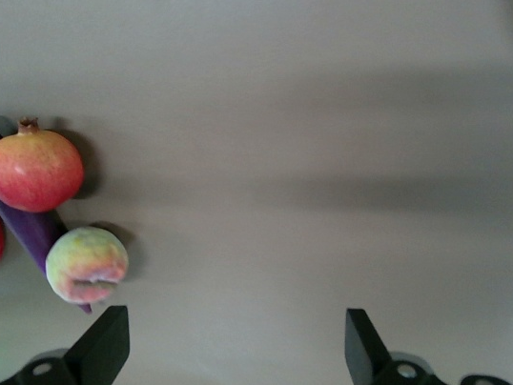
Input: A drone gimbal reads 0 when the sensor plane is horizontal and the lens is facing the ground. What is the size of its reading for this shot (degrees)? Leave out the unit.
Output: 28
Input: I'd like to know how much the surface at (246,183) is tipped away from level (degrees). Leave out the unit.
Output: 0
